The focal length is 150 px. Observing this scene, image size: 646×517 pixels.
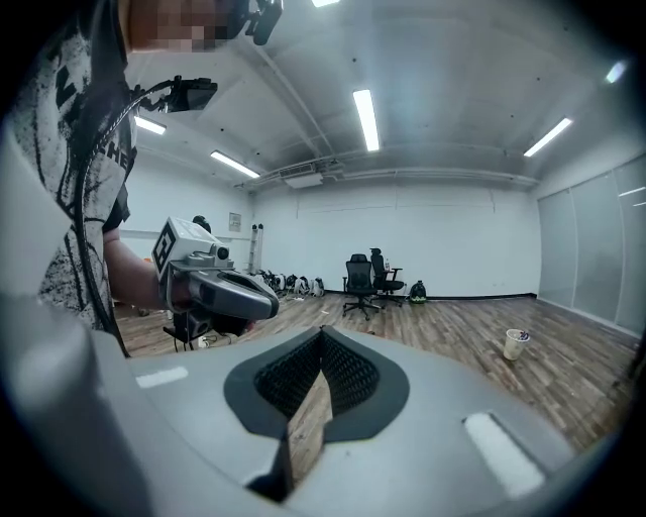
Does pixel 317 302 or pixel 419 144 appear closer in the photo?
pixel 419 144

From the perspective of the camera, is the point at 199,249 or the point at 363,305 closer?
the point at 199,249

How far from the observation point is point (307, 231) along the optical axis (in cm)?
407.7

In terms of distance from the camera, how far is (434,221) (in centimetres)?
294.2

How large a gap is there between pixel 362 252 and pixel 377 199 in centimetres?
132.5

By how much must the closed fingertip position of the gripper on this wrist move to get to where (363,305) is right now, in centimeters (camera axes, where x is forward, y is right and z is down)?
(245.2, 71.4, 89.0)

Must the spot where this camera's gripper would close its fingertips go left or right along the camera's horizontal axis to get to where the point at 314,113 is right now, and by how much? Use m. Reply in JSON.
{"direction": "left", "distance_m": 0.159}

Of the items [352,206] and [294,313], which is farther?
[352,206]

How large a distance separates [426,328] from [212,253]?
8.292ft

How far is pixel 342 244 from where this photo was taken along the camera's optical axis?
3716mm

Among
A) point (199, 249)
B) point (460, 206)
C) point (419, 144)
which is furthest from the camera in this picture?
point (460, 206)

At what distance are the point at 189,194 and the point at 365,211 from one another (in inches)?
169.47

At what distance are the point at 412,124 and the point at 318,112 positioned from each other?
1.902 metres

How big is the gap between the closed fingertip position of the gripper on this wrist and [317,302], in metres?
3.195

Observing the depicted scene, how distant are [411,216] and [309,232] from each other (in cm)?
255.4

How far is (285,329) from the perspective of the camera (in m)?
1.952

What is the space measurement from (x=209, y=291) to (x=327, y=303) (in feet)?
10.353

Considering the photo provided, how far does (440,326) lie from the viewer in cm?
177.2

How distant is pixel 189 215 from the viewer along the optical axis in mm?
2913

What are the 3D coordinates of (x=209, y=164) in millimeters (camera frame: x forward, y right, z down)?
(2933, -2813, -2165)

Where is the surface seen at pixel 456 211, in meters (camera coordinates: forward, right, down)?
(2.741, 2.997, -0.910)

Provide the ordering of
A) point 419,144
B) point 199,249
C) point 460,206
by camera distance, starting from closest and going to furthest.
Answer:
1. point 199,249
2. point 419,144
3. point 460,206

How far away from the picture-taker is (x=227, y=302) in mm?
127

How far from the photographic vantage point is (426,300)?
9.640ft

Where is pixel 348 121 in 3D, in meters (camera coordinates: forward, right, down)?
(2.363, 0.475, -2.474)

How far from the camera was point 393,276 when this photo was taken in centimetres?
314.2

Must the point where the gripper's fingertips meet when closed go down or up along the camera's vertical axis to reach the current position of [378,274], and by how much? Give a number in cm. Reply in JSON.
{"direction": "down", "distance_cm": 38.7}
